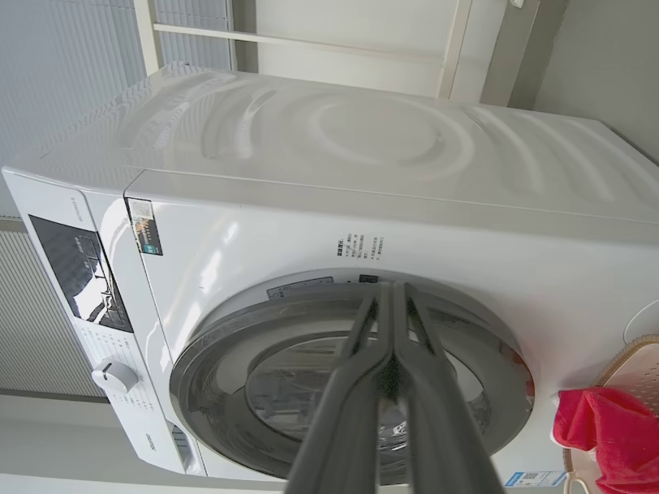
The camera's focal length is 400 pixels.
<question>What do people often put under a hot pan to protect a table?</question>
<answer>A trivet</answer>
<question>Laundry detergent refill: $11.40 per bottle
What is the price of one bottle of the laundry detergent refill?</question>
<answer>One bottle costs $11.40.</answer>
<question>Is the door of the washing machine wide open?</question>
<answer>No, the door looks closed.</answer>
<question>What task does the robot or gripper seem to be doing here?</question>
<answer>Possibly doing laundry</answer>
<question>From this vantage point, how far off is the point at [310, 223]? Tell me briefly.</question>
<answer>I'd say 41.4cm.</answer>
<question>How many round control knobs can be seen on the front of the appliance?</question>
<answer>One knob</answer>
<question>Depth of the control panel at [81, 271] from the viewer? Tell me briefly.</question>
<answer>Its depth is about 50.2cm.</answer>
